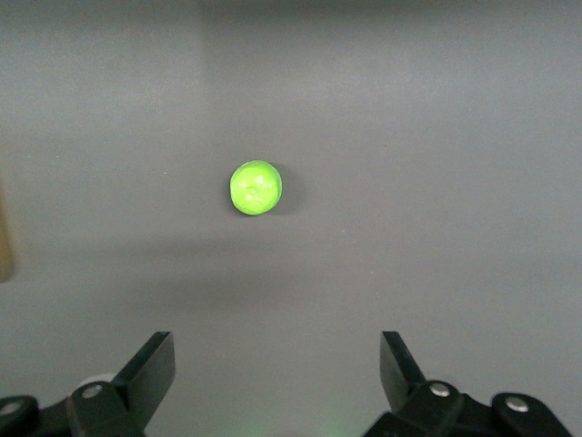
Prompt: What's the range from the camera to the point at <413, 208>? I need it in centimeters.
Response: 55.7cm

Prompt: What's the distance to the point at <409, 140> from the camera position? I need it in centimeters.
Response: 53.2cm

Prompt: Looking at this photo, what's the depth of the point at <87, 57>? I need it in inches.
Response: 19.8in

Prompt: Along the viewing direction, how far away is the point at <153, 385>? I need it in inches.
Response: 5.1in

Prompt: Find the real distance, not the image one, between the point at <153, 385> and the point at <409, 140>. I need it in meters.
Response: 0.497m

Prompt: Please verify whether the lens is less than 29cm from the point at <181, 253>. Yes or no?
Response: no

